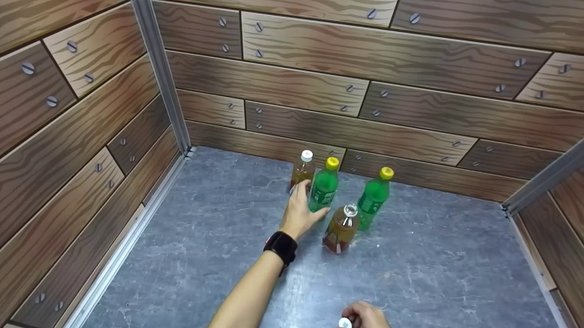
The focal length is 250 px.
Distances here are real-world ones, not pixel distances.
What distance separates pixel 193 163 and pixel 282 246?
510mm

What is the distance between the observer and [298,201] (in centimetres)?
61.5

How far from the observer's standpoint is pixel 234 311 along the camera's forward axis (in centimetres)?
44.2

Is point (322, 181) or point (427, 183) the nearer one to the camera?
point (322, 181)

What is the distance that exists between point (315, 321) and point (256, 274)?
8.42 inches

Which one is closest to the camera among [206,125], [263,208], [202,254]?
[202,254]

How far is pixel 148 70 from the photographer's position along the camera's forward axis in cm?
70.6

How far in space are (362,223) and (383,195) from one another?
0.163 meters

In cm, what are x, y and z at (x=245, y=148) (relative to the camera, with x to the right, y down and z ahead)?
(-13.6, -3.9, 91.7)

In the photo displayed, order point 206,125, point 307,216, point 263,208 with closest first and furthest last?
point 307,216, point 263,208, point 206,125

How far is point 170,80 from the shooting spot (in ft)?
2.514

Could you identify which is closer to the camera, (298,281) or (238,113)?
(298,281)

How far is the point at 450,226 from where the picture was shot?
0.781 m

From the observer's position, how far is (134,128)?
69.4cm

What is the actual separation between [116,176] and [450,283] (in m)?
0.938

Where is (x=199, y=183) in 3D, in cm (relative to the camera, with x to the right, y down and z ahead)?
(-28.0, 8.3, 83.4)

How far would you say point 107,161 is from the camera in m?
0.625

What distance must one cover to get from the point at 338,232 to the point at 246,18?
58.1 cm

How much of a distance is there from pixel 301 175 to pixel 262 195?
163 mm

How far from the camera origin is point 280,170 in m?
0.892

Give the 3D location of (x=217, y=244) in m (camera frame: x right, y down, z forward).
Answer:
(-0.183, 0.242, 0.694)

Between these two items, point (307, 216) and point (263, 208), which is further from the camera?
point (263, 208)

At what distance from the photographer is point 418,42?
574mm
